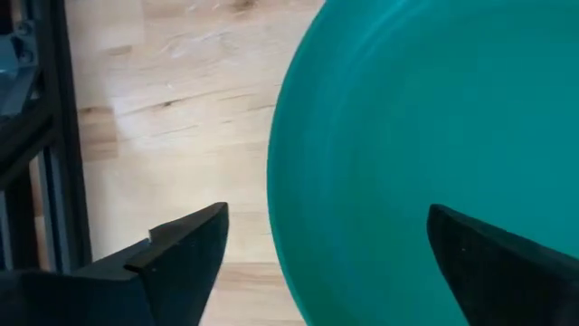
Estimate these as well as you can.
How far away does the top plate at (x=425, y=136) sit from the point where this was shot, in centimetres? -> Close to 17.0 cm.
how much further is the spot at pixel (x=101, y=233) than the spot at pixel (x=23, y=149) from the cam
Measure in centimetres. -> Something like 4.1 cm.
From where the camera sits, does the spot at pixel (x=242, y=107) lie nearer than the spot at pixel (x=396, y=75)? Return a boolean. -> False
What distance is there between the top plate at (x=425, y=136) and the spot at pixel (x=23, y=149), in centimetres? -> Straight line: 26.1 cm.
From the camera, how far is the spot at pixel (x=118, y=43), in centimetres? -> 22.8 cm from the camera.
